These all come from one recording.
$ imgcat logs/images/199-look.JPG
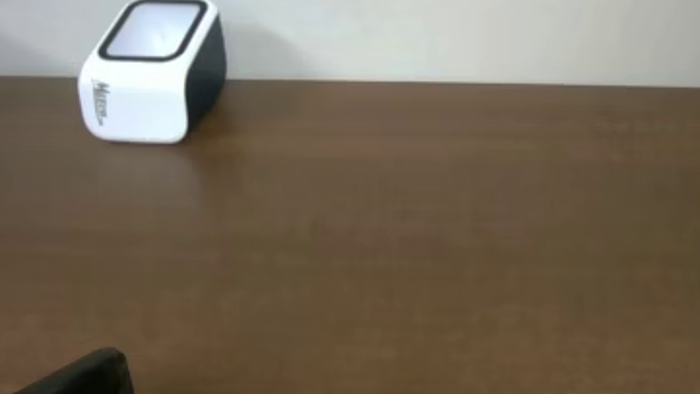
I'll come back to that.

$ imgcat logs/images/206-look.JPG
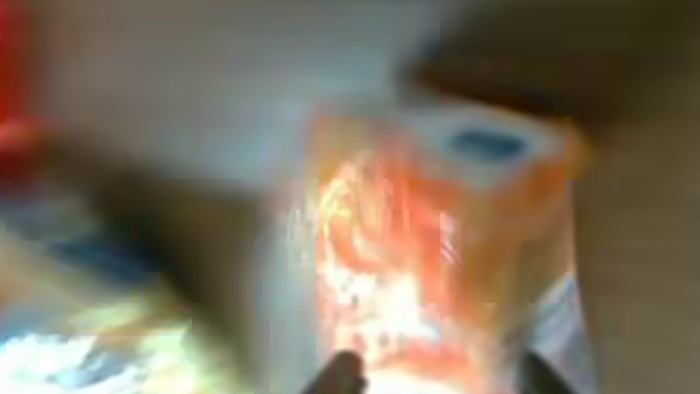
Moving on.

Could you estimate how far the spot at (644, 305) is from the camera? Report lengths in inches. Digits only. 4.5
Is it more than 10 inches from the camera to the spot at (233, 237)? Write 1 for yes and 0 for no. 0
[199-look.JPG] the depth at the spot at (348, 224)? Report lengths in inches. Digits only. 16.9
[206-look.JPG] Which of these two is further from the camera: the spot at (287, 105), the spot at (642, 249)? spot at (287, 105)
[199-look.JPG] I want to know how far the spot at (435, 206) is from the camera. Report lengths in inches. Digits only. 17.3
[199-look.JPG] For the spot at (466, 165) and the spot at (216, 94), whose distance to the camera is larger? spot at (216, 94)
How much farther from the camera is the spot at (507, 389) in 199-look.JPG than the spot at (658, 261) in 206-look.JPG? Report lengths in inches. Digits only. 7.8
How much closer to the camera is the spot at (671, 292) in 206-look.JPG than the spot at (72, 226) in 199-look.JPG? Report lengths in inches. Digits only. 13.6
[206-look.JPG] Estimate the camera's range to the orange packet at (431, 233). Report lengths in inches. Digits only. 3.8
